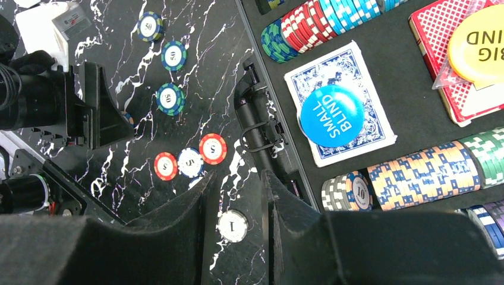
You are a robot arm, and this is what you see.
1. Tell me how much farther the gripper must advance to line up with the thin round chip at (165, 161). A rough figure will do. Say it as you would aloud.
thirteen centimetres
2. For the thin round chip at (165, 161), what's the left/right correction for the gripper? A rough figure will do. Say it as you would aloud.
left by eleven centimetres
